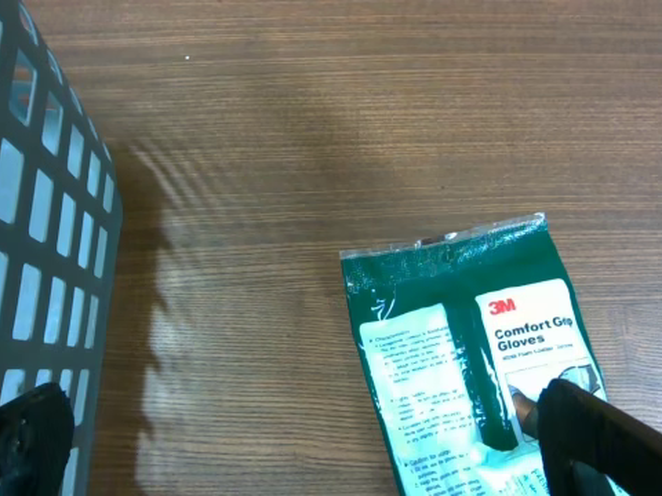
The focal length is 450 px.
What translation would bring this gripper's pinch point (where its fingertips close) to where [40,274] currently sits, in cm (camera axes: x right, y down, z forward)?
(-10.8, -2.3, 7.4)

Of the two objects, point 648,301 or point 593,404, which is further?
point 648,301

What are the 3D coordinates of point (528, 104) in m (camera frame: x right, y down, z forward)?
(0.140, -0.102, 0.324)

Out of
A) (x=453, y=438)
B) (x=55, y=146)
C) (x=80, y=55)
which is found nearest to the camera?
(x=55, y=146)

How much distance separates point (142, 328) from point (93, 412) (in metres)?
0.053

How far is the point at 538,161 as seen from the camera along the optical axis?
0.312 m

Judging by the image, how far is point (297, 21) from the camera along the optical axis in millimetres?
335

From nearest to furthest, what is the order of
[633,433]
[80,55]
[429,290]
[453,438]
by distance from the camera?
1. [633,433]
2. [453,438]
3. [429,290]
4. [80,55]

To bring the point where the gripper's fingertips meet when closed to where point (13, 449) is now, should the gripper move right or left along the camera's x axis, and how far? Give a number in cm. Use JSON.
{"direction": "left", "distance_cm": 4.6}

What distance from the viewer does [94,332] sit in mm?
238

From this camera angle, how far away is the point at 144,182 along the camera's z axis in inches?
11.60

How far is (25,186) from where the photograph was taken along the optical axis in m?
0.154

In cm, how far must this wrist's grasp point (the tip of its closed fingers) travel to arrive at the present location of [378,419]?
17.7

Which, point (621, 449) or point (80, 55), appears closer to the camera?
point (621, 449)

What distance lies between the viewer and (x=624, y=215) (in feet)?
0.998

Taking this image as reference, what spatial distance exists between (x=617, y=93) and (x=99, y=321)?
1.244 ft

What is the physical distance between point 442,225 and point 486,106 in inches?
3.80

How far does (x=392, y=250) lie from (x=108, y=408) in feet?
0.643

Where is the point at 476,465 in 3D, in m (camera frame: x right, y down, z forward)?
(0.078, 0.117, 0.244)

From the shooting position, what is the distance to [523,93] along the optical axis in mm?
326

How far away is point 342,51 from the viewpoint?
33.0cm

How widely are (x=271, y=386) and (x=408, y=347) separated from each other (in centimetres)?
8.4

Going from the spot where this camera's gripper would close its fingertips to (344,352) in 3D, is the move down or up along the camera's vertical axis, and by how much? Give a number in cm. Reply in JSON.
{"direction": "down", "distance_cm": 2.9}

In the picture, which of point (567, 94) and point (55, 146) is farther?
point (567, 94)

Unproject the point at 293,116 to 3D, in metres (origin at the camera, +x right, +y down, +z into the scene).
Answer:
(-0.027, -0.092, 0.313)

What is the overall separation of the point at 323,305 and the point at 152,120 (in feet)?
0.578

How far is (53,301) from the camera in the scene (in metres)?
0.180
